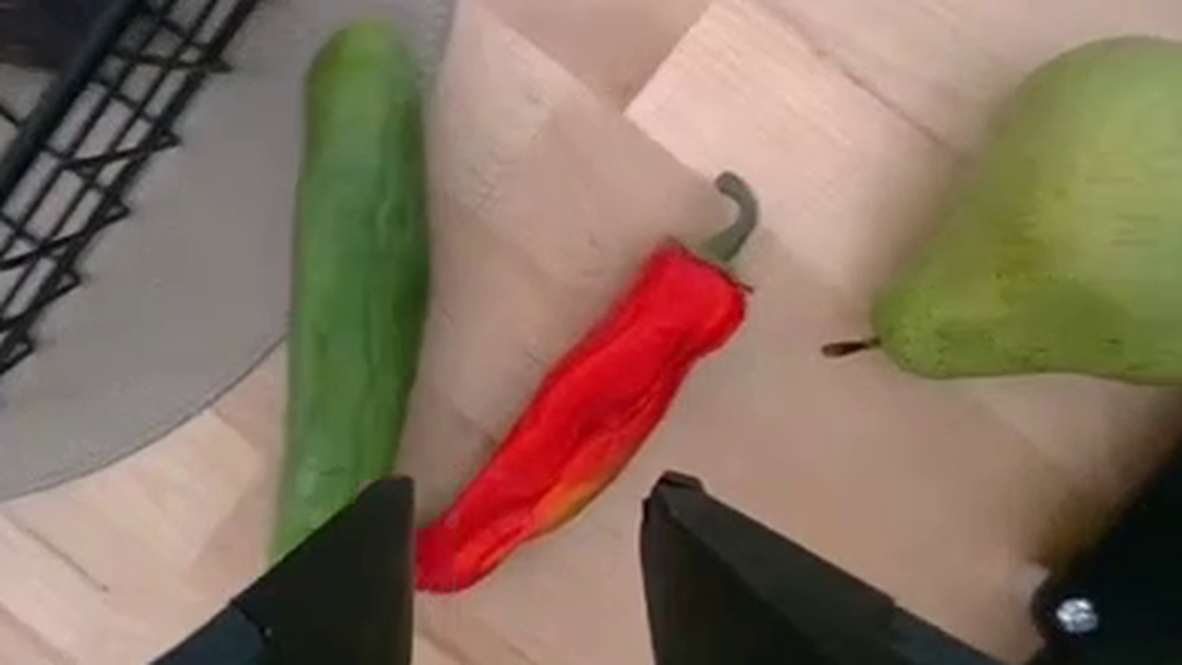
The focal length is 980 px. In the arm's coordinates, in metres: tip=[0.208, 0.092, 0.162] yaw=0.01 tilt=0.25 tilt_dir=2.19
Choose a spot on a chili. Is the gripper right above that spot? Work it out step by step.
Chili: at (581, 417)
Spot straight below the gripper: (586, 311)
Offset right in the image: about 0.000 m
Offset up in the image: about -0.023 m
Image right, in the arm's axes = (cos(yaw), sin(yaw)) = (cos(0.01), sin(0.01)) = (1.000, 0.010)
Image up, in the arm's axes = (-sin(yaw), cos(yaw)) = (-0.010, 1.000)
Move = offset right * image right + offset up * image up = 0.000 * (1.000, 0.010) + (-0.023) * (-0.010, 1.000) = (0.000, -0.023) m
Target = tip + move = (0.208, 0.092) + (0.000, -0.023) = (0.208, 0.069) m
Length of the move = sqrt(0.000^2 + (-0.023)^2) = 0.023 m
Lined up (within 0.02 m)? 0.023 >= 0.02, so no
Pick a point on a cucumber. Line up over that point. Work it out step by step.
Cucumber: at (353, 271)
Spot straight below the gripper: (586, 311)
Offset right in the image: about -0.059 m
Offset up in the image: about 0.014 m
Image right, in the arm's axes = (cos(yaw), sin(yaw)) = (cos(0.01), sin(0.01)) = (1.000, 0.010)
Image up, in the arm's axes = (-sin(yaw), cos(yaw)) = (-0.010, 1.000)
Move = offset right * image right + offset up * image up = -0.059 * (1.000, 0.010) + 0.014 * (-0.010, 1.000) = (-0.059, 0.013) m
Target = tip + move = (0.208, 0.092) + (-0.059, 0.013) = (0.149, 0.105) m
Length of the move = sqrt((-0.059)^2 + 0.013^2) = 0.060 m
Lined up before the move (within 0.02 m)? 0.060 >= 0.02, so no
